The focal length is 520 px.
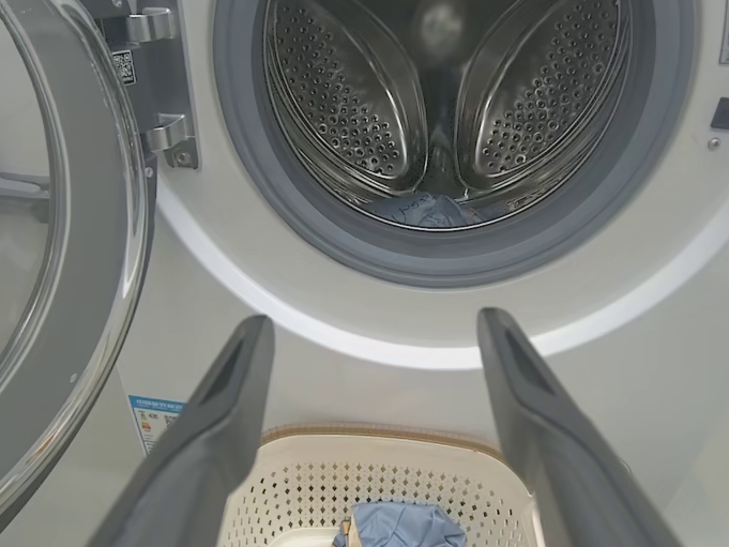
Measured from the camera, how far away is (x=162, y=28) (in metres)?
0.347

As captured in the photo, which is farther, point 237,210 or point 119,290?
point 237,210

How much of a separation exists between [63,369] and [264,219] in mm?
204

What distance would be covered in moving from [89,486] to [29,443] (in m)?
0.422

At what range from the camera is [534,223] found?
419 millimetres

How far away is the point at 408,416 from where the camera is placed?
491 millimetres

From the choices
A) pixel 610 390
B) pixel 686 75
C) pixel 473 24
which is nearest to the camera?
pixel 686 75

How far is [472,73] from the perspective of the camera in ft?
2.125

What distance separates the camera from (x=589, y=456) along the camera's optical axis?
7.3 centimetres

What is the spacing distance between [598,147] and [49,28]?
36.1cm

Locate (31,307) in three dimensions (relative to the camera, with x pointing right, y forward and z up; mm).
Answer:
(-188, 293, -20)

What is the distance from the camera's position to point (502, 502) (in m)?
0.482

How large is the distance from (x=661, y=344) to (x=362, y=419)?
0.266 metres

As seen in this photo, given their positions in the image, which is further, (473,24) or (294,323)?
(473,24)

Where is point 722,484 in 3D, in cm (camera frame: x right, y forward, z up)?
(43.4, 63.1, -25.7)

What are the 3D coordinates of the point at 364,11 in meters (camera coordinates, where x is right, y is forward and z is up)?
(-0.001, 0.627, 0.316)

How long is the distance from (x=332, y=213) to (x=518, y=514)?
0.308 m

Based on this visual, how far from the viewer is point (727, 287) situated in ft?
1.287

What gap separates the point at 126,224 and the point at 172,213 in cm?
17.1

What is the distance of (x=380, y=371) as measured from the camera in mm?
467

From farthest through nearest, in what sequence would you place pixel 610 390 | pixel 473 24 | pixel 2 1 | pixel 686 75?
pixel 473 24 → pixel 610 390 → pixel 686 75 → pixel 2 1

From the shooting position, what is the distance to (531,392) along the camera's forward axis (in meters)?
0.084
